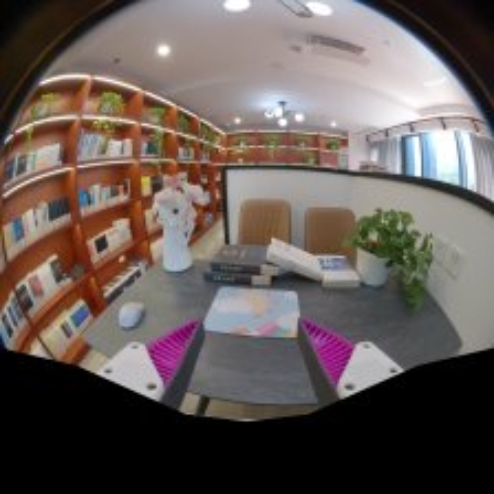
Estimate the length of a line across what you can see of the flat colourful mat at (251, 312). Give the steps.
Physical span ≈ 25.4 cm
Edge pixels: (208, 310), (299, 315)
Span in pixels = √((299 - 208)² + (315 - 310)²) = 91 px
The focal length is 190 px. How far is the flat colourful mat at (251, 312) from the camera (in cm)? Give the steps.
Distance = focal length × physical span / span in pixels = 190 × 25.4 / 91 = 53.0 cm
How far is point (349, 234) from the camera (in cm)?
123.5
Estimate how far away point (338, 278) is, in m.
0.601
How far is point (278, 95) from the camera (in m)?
2.109
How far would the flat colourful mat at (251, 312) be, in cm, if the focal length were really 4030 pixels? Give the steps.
Distance = focal length × physical span / span in pixels = 4030 × 25.4 / 91 = 1124.9 cm
